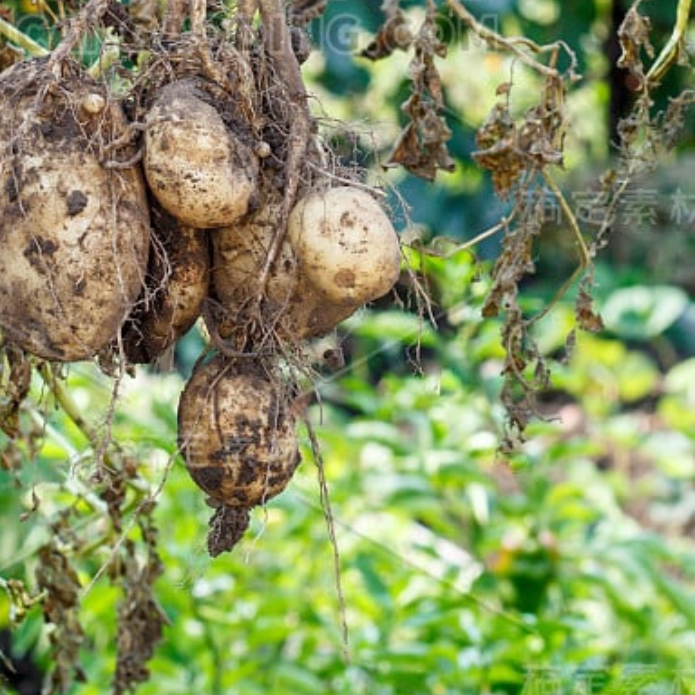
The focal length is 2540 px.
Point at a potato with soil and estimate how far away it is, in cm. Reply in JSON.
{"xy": [55, 212], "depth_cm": 114.7}
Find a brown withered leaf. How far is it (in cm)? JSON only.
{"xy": [424, 109], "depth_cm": 143.2}
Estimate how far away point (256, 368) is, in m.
1.198
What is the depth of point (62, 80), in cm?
117.1
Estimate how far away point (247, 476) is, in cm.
118.8
